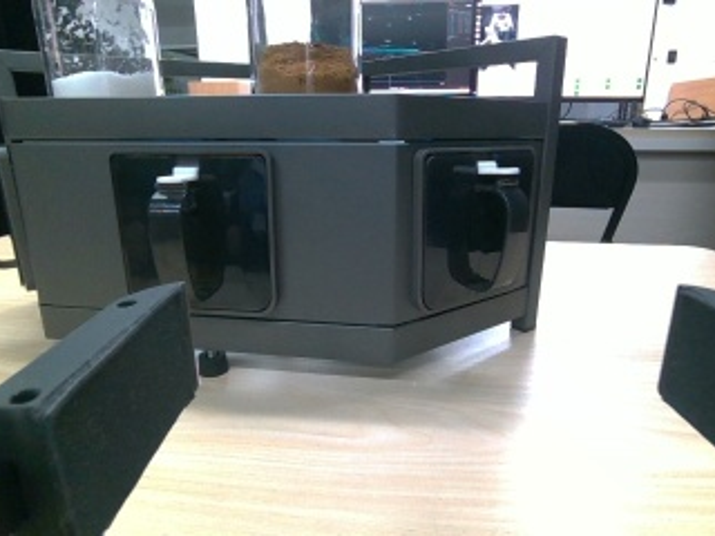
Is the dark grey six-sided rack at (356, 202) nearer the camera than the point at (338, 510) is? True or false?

false

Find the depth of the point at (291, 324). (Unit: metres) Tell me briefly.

From the lens, the point at (291, 324) is about 0.197 m away.

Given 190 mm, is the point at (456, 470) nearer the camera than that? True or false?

true

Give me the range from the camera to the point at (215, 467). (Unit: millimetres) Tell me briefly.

From the lens, the point at (215, 467) is about 151 mm away.

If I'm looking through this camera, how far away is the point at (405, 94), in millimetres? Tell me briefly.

In camera coordinates, the point at (405, 94) has a depth of 165 mm.

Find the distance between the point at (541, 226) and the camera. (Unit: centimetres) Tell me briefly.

Along the camera's viewing axis, the point at (541, 226) is 22.3 cm out.

